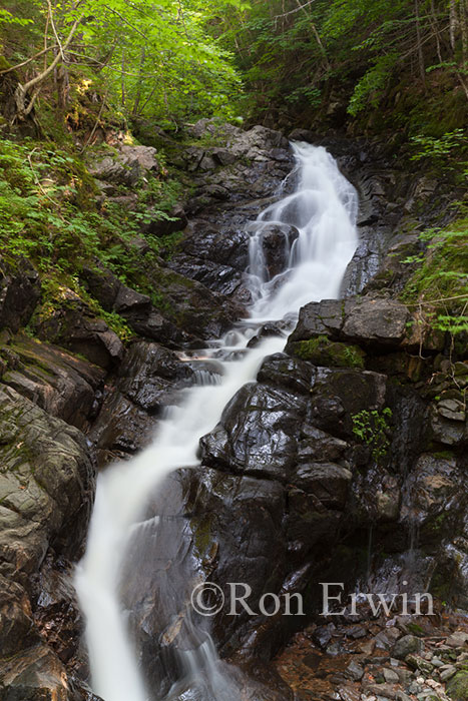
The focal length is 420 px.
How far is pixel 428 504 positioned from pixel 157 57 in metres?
9.36

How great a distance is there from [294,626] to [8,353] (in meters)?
4.08

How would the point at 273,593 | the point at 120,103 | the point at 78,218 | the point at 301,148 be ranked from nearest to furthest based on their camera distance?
the point at 273,593 → the point at 78,218 → the point at 120,103 → the point at 301,148

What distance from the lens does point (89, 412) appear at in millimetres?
5473

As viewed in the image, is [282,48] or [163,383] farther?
[282,48]

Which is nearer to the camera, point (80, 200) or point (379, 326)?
point (379, 326)

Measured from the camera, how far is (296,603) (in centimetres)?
429

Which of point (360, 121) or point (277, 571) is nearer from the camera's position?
point (277, 571)

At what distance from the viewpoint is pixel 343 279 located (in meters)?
9.07

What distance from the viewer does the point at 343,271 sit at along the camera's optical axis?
947cm

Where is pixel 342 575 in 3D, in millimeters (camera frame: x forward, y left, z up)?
(4715, -1212, -2519)

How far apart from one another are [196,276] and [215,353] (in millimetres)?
2838

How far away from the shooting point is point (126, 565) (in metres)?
4.05

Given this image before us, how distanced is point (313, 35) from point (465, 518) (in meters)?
16.5

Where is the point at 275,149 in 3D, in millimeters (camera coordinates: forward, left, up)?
(13398, -1307, 6392)

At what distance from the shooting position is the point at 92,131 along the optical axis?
9.48 metres

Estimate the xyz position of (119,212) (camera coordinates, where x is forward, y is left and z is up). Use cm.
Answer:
(855, 232, 280)

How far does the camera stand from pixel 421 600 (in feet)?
14.8

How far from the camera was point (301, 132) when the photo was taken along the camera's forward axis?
15.0 meters

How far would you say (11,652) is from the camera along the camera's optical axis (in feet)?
8.48

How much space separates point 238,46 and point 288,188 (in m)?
8.98

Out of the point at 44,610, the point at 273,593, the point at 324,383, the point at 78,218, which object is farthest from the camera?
the point at 78,218

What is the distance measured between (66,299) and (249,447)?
326 centimetres
